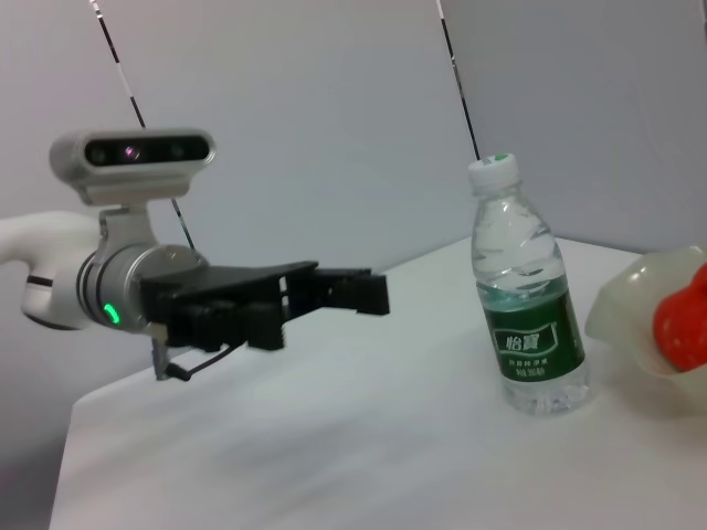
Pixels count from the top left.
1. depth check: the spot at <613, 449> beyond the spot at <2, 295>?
No
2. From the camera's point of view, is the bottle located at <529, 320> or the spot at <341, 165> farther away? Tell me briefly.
The spot at <341, 165>.
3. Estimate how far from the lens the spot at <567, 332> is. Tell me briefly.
I'd estimate 0.448 m.
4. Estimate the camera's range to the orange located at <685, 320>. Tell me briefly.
It's about 0.441 m away.
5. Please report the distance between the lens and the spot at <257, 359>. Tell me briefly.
Maybe 0.739 m.
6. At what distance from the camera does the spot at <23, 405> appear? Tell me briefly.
0.806 m, roughly.
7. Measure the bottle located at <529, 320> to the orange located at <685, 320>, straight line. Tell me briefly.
0.101 m or so.
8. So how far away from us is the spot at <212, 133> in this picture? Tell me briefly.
It's roughly 0.811 m from the lens.
